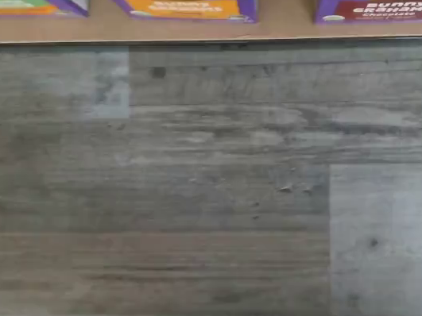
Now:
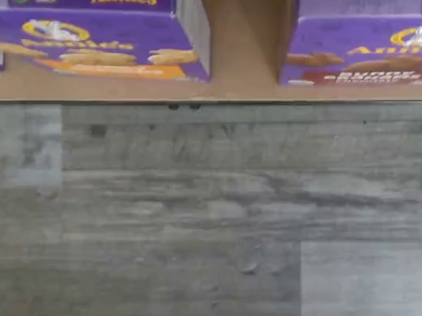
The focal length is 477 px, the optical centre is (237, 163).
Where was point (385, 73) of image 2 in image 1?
[403, 4]
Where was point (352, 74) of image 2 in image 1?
[377, 5]
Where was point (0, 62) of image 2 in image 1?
[86, 8]
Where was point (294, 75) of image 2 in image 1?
[329, 10]
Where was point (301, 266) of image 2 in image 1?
[331, 185]
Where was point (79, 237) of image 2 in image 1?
[143, 161]
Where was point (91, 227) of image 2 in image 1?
[154, 153]
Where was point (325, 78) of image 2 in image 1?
[354, 11]
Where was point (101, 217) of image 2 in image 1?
[161, 144]
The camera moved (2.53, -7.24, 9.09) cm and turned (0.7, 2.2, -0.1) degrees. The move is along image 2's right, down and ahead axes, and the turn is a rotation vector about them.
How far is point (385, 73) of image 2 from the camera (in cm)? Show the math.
Same point in image 1: (403, 4)
Lens distortion: small
Corrected for the turn = (403, 4) rotated by (-0.7, -2.2, 0.1) degrees = (382, 13)
Parallax in y = 13 − 73 = -60 px
Pixels from centre = 13 − 163 = -150 px
Depth = (focal length × move down − pixels from centre × move ahead) ÷ parallax = (477 × (-7.24) − (-150) × 9.09) ÷ (-60) = (-3453.48 − (-1363.5)) ÷ (-60) = -2089.98 ÷ (-60) = 34.8 cm
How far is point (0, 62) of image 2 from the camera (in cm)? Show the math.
Same point in image 1: (86, 8)
Lens distortion: small
Corrected for the turn = (86, 8) rotated by (-0.7, -2.2, 0.1) degrees = (66, 12)
Parallax in x = 66 − 0 = 66 px
Pixels from centre = 66 − 237 = -171 px
Depth = (focal length × move right − pixels from centre × move ahead) ÷ parallax = (477 × 2.53 − (-171) × 9.09) ÷ 66 = (1206.81 − (-1554.39)) ÷ 66 = 2761.2 ÷ 66 = 41.8 cm
